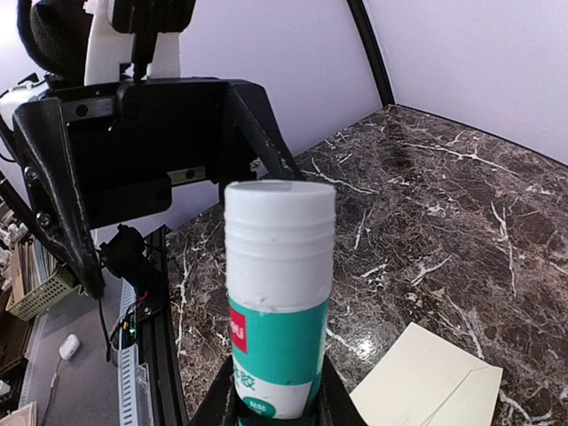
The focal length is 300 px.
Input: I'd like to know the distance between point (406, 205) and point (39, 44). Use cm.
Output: That's roughly 49.9 centimeters.
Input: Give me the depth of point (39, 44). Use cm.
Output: I'd say 12.6 centimeters.
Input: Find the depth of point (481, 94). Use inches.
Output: The camera is 19.5 inches from point (481, 94).
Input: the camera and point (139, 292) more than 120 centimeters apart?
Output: No
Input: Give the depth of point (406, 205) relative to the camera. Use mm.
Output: Close to 465 millimeters.
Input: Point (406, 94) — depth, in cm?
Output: It's about 72.9 centimeters away.
